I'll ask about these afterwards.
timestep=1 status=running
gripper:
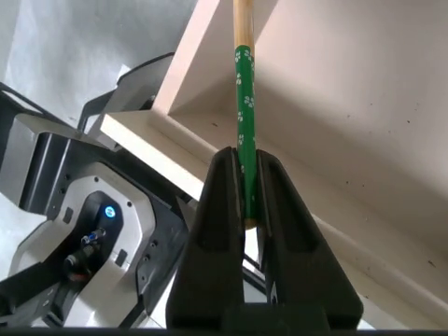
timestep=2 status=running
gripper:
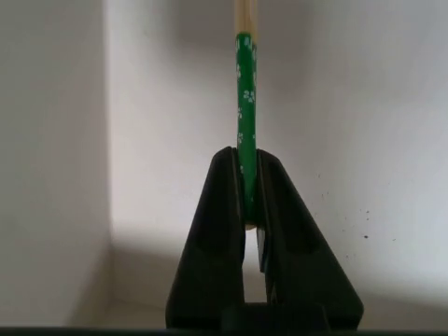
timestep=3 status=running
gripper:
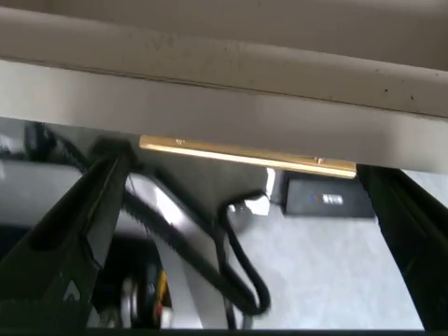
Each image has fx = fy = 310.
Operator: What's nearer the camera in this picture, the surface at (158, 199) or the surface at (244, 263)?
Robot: The surface at (158, 199)
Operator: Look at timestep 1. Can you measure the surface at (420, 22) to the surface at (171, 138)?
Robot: About 29.2 cm
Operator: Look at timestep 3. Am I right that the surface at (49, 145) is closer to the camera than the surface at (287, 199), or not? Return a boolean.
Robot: True
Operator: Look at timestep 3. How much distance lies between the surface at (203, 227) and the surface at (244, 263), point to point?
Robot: About 20.8 cm
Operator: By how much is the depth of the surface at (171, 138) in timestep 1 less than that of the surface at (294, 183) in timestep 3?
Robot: 36.5 cm
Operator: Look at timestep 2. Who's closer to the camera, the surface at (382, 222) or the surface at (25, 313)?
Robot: The surface at (25, 313)
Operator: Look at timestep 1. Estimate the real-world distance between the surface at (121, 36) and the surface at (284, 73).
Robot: About 67.3 cm
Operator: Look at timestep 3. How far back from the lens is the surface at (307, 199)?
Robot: About 66.6 cm
